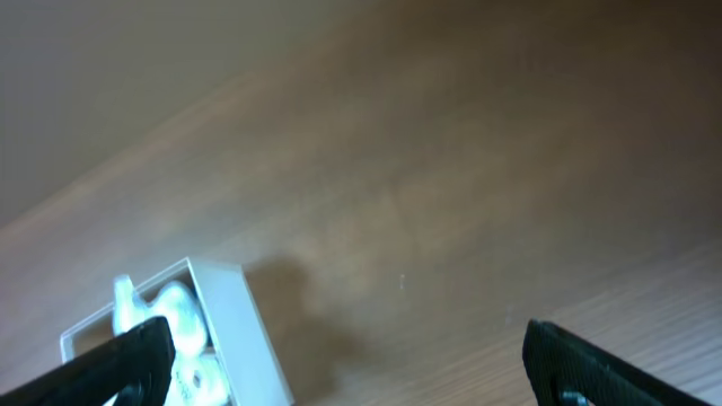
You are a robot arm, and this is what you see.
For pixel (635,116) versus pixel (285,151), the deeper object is pixel (285,151).
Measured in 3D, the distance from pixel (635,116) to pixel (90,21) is 64.2 centimeters.
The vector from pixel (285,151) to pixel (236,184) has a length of 8.7 centimeters.
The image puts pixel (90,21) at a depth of 42.5 centimeters.
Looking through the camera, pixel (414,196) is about 45.7 centimeters away.
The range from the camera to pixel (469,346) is 39.5 centimeters.
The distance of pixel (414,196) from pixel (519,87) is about 19.3 centimeters.
